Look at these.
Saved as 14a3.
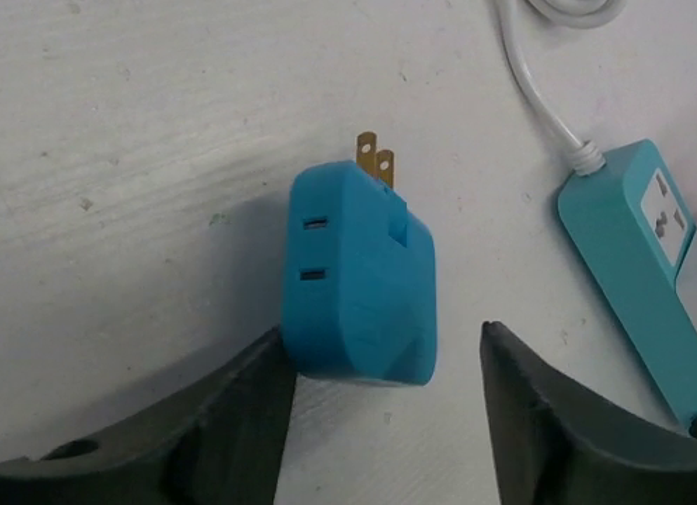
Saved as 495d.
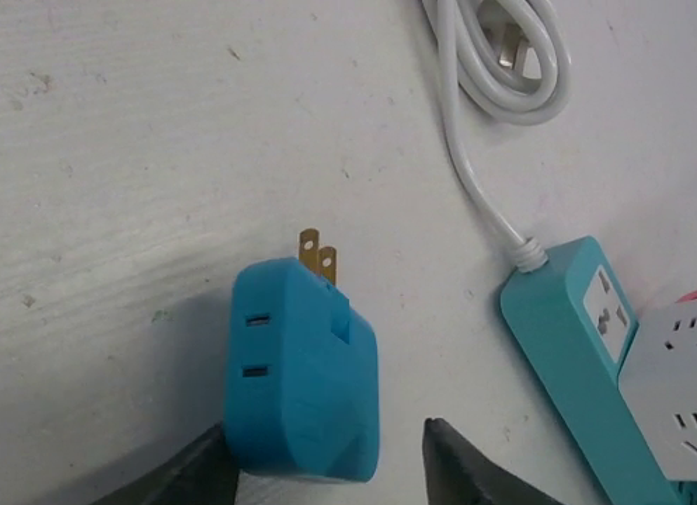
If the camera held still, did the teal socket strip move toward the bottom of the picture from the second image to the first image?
No.
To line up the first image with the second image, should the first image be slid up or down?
Down.
